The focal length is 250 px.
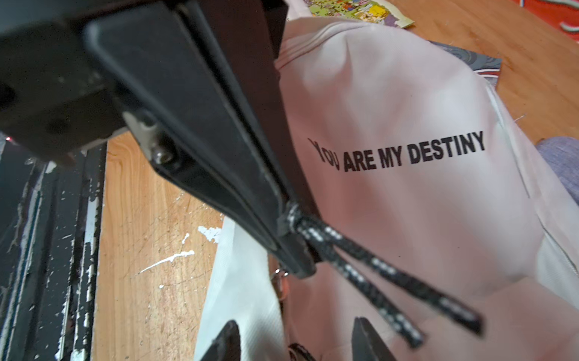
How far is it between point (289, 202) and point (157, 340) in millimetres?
210

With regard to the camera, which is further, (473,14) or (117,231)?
(473,14)

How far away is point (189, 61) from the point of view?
65 millimetres

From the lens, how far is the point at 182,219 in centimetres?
26.6

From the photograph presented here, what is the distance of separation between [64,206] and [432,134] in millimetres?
383

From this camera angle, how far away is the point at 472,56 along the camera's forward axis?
37.7 cm

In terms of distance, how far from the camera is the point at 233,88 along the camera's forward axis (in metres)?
0.070

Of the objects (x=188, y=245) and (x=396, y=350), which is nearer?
(x=396, y=350)

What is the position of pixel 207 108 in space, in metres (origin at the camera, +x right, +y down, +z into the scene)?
(-0.021, -0.017, 0.065)

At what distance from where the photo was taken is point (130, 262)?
0.800ft

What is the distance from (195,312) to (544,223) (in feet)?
0.998

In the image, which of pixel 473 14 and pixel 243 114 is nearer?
pixel 243 114

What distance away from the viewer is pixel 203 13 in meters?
0.068

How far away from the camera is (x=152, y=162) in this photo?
0.097m

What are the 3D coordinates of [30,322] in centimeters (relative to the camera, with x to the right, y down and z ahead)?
(-22.5, 11.7, 22.3)

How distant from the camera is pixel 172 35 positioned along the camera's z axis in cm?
6.3

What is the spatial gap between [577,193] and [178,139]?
34.8 centimetres
